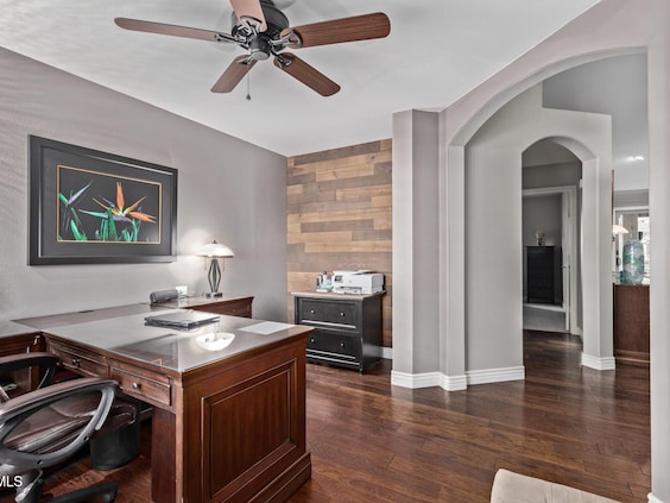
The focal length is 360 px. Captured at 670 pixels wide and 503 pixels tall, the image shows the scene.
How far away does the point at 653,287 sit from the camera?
5.66 feet

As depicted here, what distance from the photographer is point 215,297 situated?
344cm

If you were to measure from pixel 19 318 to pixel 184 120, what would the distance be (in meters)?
2.17

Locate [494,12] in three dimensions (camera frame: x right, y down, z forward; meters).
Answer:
(0.89, -1.34, 2.05)

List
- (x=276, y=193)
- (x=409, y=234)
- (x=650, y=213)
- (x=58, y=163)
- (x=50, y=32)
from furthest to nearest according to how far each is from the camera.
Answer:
(x=276, y=193) > (x=409, y=234) > (x=58, y=163) > (x=50, y=32) > (x=650, y=213)

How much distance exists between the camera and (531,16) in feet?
6.88

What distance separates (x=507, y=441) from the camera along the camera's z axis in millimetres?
2445

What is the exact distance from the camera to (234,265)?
162 inches

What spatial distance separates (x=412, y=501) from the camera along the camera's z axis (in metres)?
1.86

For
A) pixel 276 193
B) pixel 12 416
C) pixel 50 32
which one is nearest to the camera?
pixel 12 416

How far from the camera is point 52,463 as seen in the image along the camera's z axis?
1361 millimetres

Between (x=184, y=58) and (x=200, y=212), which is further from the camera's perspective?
(x=200, y=212)

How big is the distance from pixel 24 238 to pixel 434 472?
3008 mm

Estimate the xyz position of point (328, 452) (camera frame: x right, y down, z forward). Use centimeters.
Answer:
(-5, 127, 229)

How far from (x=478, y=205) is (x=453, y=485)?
2456 millimetres

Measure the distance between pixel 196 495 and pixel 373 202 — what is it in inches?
138

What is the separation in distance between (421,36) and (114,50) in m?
1.98

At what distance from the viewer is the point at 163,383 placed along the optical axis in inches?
55.2

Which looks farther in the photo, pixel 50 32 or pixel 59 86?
pixel 59 86

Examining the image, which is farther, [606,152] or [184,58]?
[606,152]

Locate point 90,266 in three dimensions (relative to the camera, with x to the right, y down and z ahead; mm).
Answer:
(-1911, 120, 2722)

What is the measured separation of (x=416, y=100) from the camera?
323cm

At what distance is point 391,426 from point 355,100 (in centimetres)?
269
